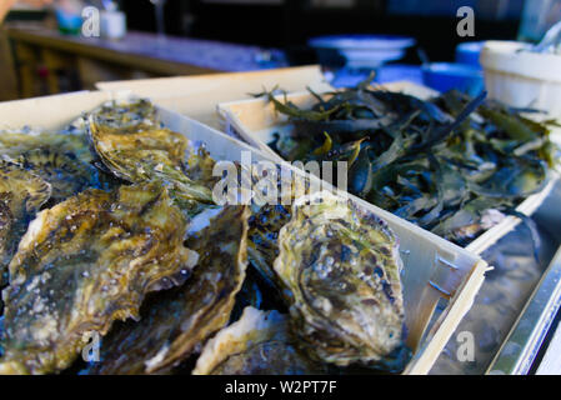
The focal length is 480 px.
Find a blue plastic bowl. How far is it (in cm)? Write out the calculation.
Location: (454, 78)
Opposite edges: (422, 73), (484, 81)
Size in pixels = sqrt((484 - 422)^2 + (81 - 73)^2) = 63 px
Actual size ≈ 14.8 cm
Distance from the camera = focal length * actual size / size in pixels = 480 * 14.8 / 63 = 112.8 cm
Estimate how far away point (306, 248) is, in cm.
52.3
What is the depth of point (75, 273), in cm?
50.1
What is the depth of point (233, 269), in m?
0.491
